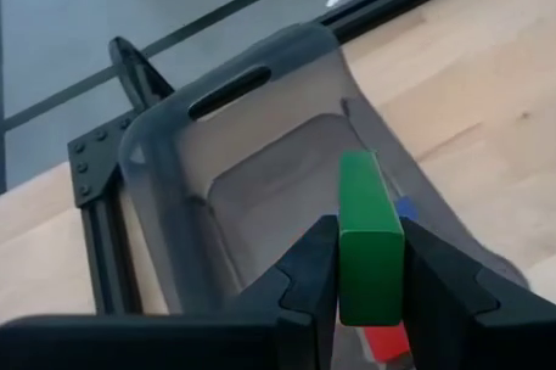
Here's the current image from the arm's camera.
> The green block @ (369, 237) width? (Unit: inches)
0.6 inches
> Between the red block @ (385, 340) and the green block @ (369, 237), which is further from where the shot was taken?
The red block, by depth.
